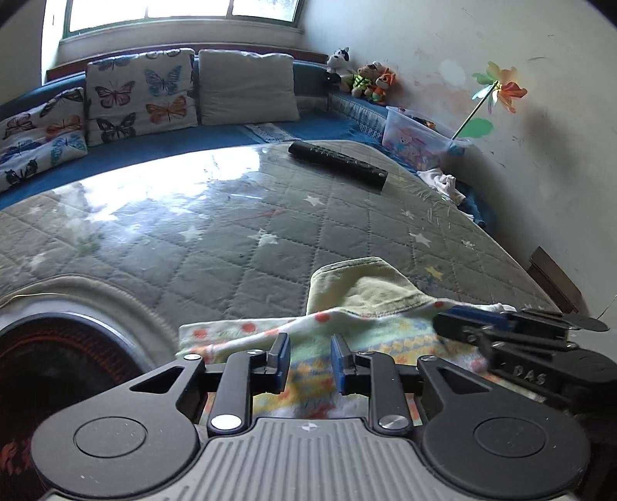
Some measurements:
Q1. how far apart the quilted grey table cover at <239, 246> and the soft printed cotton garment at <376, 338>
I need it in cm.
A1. 15.1 cm

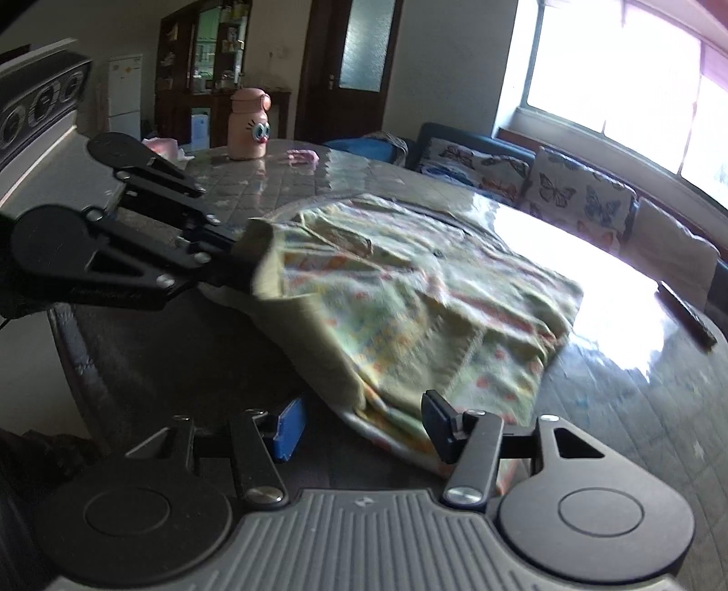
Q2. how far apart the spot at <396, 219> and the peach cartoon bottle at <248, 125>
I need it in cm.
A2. 39.4 cm

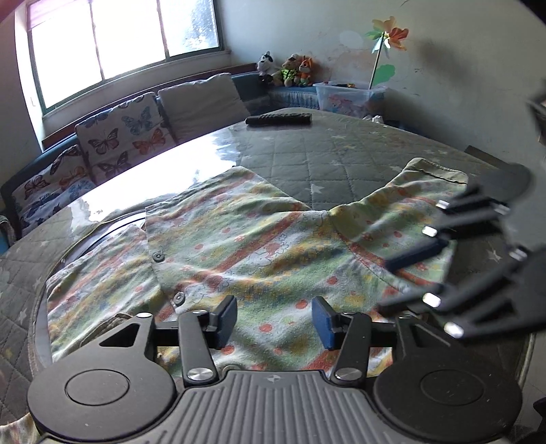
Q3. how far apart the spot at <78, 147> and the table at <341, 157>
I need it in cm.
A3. 168.8 cm

